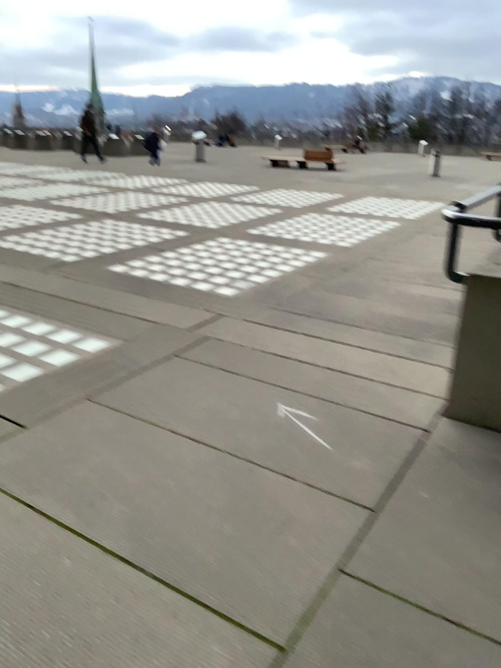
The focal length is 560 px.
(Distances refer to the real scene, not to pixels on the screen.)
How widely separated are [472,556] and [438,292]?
3.15 m

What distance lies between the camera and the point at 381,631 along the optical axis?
5.49ft

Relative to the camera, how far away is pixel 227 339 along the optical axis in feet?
12.6

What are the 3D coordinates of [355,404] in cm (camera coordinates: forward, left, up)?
(306, -58, -43)

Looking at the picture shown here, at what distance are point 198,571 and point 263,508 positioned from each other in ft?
1.38

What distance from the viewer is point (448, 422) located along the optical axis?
2938 millimetres

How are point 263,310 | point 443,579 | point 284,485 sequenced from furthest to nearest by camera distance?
point 263,310 → point 284,485 → point 443,579

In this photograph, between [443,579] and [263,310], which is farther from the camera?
[263,310]

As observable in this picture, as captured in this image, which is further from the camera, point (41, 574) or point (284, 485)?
point (284, 485)

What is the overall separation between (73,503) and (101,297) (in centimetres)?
243

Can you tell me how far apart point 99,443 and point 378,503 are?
1.30 m

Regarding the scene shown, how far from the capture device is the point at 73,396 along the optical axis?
303cm

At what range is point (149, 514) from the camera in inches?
85.0

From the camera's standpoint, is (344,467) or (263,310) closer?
(344,467)

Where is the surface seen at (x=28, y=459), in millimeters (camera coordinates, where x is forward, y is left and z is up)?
(2480, 983, -590)

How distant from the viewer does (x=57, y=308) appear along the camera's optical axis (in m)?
4.18

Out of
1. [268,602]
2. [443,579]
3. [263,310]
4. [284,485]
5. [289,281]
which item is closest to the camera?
[268,602]

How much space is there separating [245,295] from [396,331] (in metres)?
1.28

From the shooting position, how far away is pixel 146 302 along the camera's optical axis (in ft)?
14.3

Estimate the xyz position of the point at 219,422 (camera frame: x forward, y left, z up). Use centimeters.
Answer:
(282, 15, -49)

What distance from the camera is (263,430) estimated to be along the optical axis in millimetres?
2762

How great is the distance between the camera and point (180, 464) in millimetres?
2469

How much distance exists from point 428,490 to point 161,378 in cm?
163
